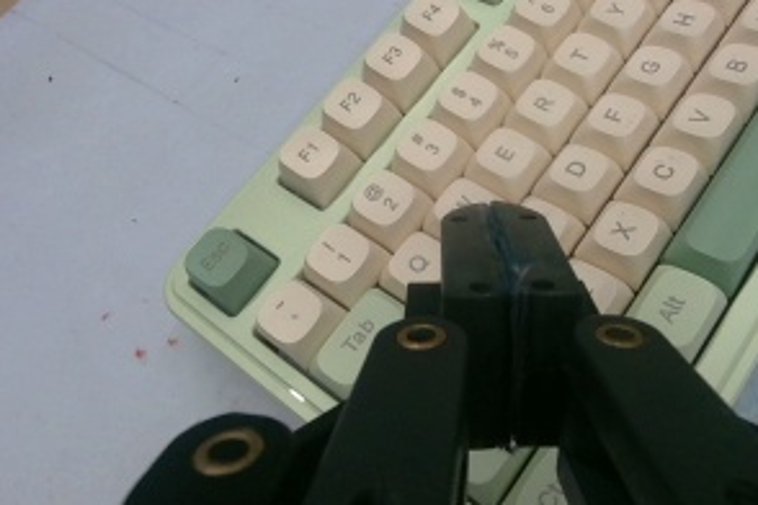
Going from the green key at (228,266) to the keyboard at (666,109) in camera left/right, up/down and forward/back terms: 0.115 m right, 0.042 m up and 0.004 m forward.
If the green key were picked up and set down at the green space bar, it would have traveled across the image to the right.
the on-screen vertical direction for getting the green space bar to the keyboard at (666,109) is up
